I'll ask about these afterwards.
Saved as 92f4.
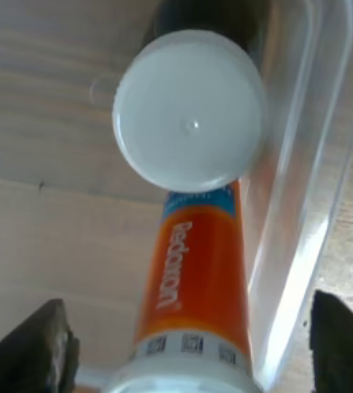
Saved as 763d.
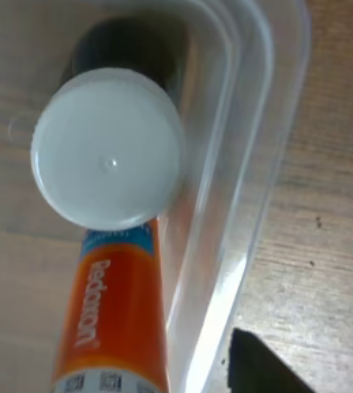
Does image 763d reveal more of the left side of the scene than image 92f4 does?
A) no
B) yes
A) no
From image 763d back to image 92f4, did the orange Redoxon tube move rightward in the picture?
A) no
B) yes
B) yes
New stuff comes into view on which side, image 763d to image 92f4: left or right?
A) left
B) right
A) left
